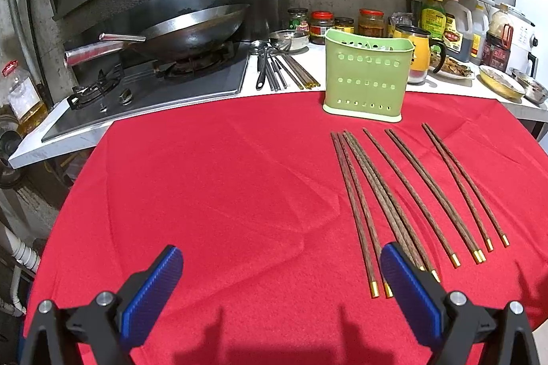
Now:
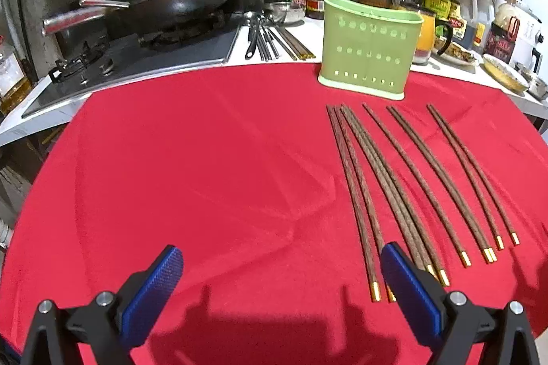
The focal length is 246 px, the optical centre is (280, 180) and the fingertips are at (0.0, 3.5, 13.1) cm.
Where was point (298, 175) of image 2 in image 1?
[307, 195]
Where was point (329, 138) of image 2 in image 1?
[333, 162]
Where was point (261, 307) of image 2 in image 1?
[277, 308]
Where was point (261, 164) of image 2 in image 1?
[275, 187]
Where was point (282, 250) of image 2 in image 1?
[295, 258]
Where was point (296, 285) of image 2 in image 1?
[307, 287]
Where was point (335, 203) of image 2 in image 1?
[339, 218]
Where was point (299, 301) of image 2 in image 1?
[309, 301]
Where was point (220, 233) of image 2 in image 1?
[241, 246]
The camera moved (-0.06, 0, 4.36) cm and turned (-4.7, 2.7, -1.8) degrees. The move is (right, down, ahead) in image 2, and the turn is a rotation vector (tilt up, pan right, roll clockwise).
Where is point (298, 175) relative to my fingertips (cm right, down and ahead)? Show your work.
In image 1: (307, 195)
Lens distortion: small
Corrected for the turn = (307, 195) rotated by (4.7, -2.7, 1.8) degrees = (295, 175)
Parallax in x = 295 - 298 = -3 px, too small to triangulate
Depth by eye ≈ 24.6 cm
Right of the camera = (x - centre x) * depth / focal length = (298 - 280) * 24.6 / 246 = 1.8 cm
Down from the camera = (y - centre y) * depth / focal length = (175 - 180) * 24.6 / 246 = -0.5 cm
From the fingertips = (right, down, depth) - fingertips = (1.8, -0.5, 24.6) - (0.0, 3.5, 13.1) = (1.8, -4.0, 11.5) cm
Is that point where the fingertips would close? no
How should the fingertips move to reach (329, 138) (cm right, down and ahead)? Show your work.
In image 1: (333, 162)
Lens distortion: small
Corrected for the turn = (333, 162) rotated by (4.7, -2.7, 1.8) degrees = (322, 143)
Parallax in x = 322 - 329 = -7 px, too small to triangulate
Depth by eye ≈ 28.0 cm
Right of the camera = (x - centre x) * depth / focal length = (329 - 280) * 28.0 / 246 = 5.6 cm
Down from the camera = (y - centre y) * depth / focal length = (138 - 180) * 28.0 / 246 = -4.8 cm
From the fingertips = (right, down, depth) - fingertips = (5.6, -4.8, 28.0) - (0.0, 3.5, 13.1) = (5.6, -8.3, 14.9) cm
Is that point where the fingertips would close? no
